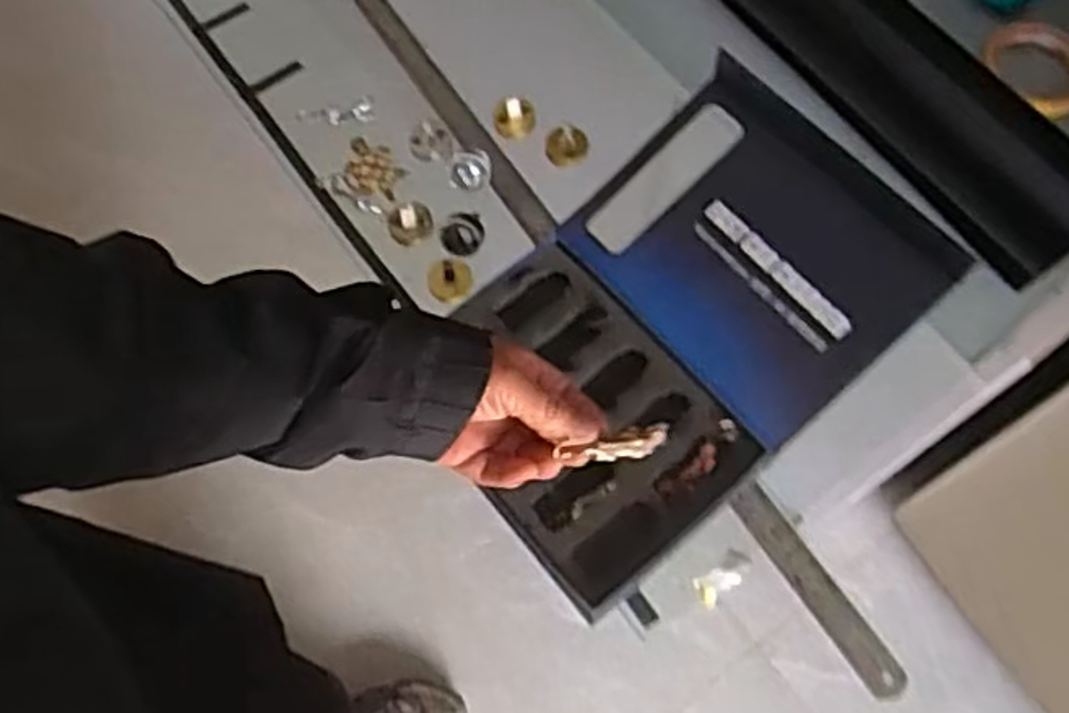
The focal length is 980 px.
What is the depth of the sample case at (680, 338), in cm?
74.8
